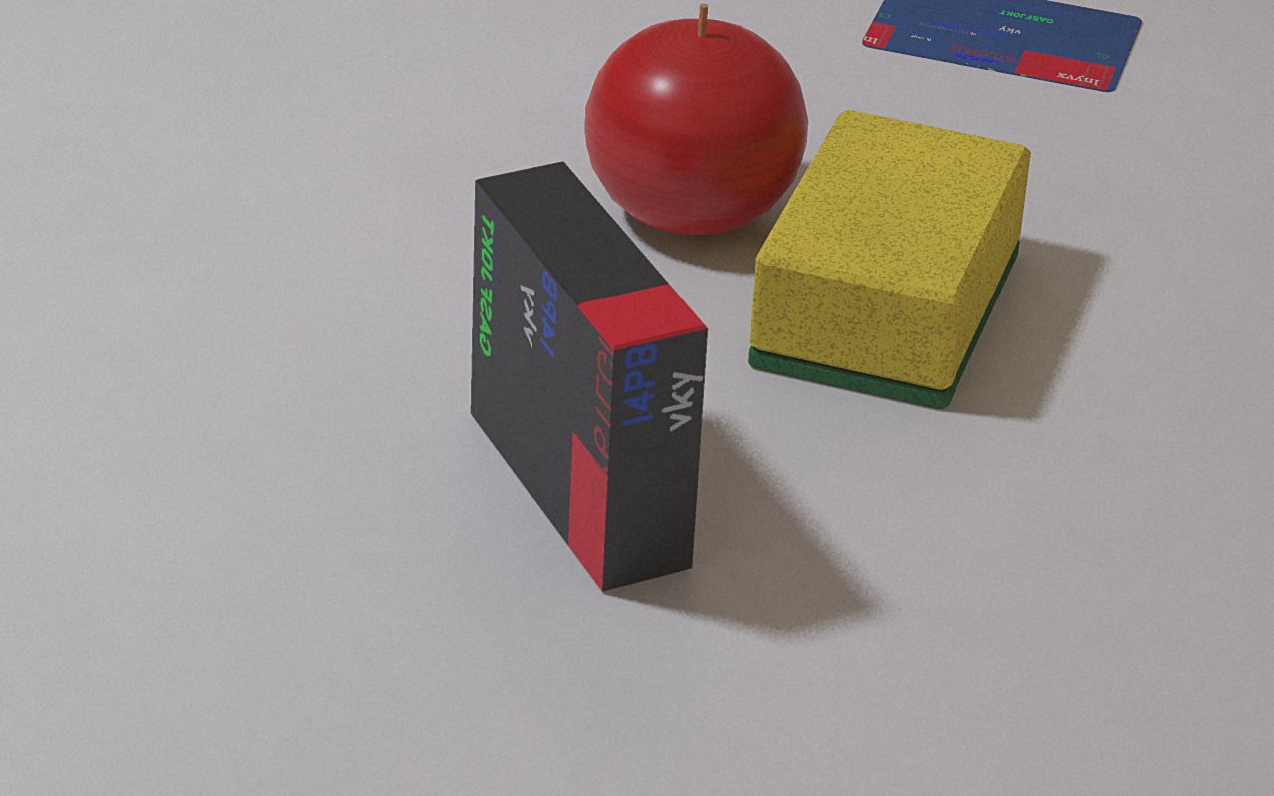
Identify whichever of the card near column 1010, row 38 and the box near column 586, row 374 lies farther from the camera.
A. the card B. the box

A.

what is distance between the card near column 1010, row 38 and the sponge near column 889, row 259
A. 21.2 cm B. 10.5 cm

A.

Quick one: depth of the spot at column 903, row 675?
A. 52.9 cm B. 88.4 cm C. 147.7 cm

B.

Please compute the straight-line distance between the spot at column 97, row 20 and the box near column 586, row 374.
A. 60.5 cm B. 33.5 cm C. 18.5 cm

B.

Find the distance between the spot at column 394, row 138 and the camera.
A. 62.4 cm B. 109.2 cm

B.

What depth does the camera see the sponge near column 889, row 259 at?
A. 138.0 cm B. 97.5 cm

B.

